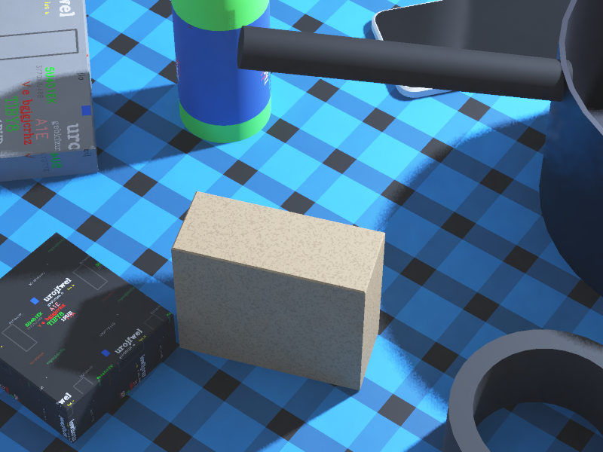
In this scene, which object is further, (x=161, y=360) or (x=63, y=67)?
(x=63, y=67)

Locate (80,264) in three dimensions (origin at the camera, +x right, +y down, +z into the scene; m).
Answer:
(-0.117, 0.021, 0.867)

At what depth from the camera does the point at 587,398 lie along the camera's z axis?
831 millimetres

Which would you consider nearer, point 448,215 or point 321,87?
point 448,215

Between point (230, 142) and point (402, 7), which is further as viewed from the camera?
point (402, 7)

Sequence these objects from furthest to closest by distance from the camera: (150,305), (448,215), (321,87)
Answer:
(321,87) → (448,215) → (150,305)

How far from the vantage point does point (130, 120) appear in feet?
3.207

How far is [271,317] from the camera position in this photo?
826mm

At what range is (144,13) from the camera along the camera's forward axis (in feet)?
3.400

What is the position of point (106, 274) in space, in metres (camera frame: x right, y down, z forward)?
(-0.103, 0.026, 0.863)

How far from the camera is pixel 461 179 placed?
3.112 feet

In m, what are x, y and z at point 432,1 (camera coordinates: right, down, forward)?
(0.083, -0.144, 1.045)

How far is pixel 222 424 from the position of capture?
84.1 cm

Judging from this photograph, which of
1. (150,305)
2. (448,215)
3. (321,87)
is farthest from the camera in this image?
(321,87)

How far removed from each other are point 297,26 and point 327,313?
277 mm

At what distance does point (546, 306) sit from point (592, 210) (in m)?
0.065

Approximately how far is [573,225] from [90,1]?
35.3 cm

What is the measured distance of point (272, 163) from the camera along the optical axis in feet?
3.135

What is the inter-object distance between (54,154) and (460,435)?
0.300 metres

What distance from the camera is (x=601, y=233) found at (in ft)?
2.829

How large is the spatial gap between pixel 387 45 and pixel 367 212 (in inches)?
5.20

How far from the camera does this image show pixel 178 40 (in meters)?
0.921

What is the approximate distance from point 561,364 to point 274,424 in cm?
14.9
